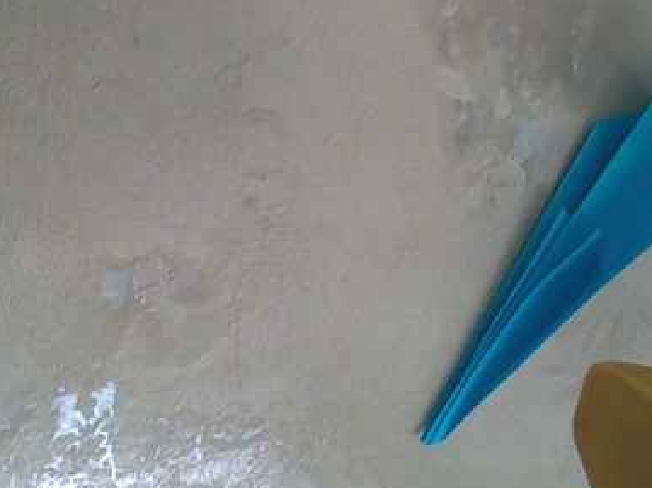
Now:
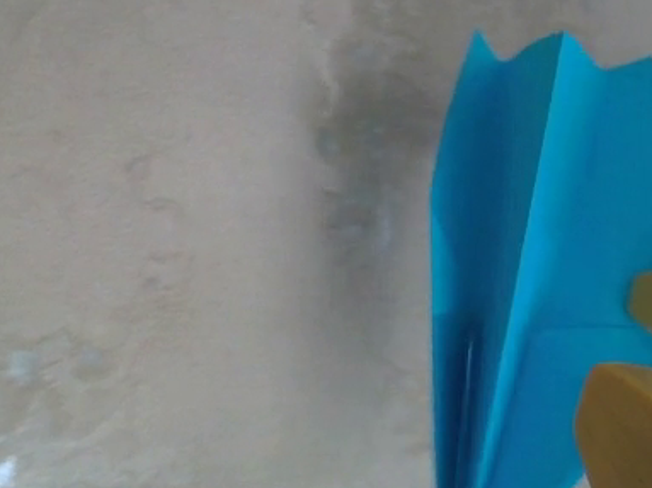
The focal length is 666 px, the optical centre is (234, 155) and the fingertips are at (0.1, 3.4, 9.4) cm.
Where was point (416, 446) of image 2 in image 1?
[572, 390]
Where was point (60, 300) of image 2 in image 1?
[152, 219]
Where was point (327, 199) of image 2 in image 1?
[454, 109]
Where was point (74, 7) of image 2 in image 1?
out of view
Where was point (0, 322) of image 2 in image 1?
[89, 242]
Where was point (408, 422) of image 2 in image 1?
[563, 363]
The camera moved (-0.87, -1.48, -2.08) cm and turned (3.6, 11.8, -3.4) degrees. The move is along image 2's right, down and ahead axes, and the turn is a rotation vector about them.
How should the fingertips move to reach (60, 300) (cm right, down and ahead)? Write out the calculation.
Same point in image 1: (152, 219)
Lens distortion: small
Without the rotation = (152, 219) rotated by (-3.6, -11.8, 3.4) degrees = (1, 256)
Parallax in x = 1 - 60 = -59 px
Pixels from centre = 1 - 234 = -233 px
Depth = (focal length * move right - pixels from centre * move ahead) / parallax = (666 * (-0.87) - (-233) * (-2.08)) / (-59) = (-579.42 - 484.64) / (-59) = -1064.06 / (-59) = 18.0 cm
Right of the camera = (x - centre x) * depth / focal length = (60 - 234) * 18.0 / 666 = -4.7 cm
Down from the camera = (y - centre y) * depth / focal length = (300 - 155) * 18.0 / 666 = 3.9 cm
From the fingertips = (right, down, depth) - fingertips = (-4.7, 3.9, 18.0) - (0.1, 3.4, 9.4) = (-4.8, 0.5, 8.6) cm
Between the fingers? no
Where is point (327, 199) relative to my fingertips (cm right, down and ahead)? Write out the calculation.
Same point in image 1: (454, 109)
Lens distortion: small
Without the rotation = (454, 109) rotated by (-3.6, -11.8, 3.4) degrees = (310, 161)
Parallax in y = 161 - 199 = -38 px
Pixels from centre = 161 - 155 = 6 px
Depth = (focal length * move down - pixels from centre * move ahead) / parallax = (666 * (-1.48) - 6 * (-2.08)) / (-38) = (-985.68 - (-12.48)) / (-38) = -973.2 / (-38) = 25.6 cm
Right of the camera = (x - centre x) * depth / focal length = (327 - 234) * 25.6 / 666 = 3.6 cm
Down from the camera = (y - centre y) * depth / focal length = (199 - 155) * 25.6 / 666 = 1.7 cm
From the fingertips = (right, down, depth) - fingertips = (3.6, 1.7, 25.6) - (0.1, 3.4, 9.4) = (3.5, -1.7, 16.2) cm
Between the fingers? no
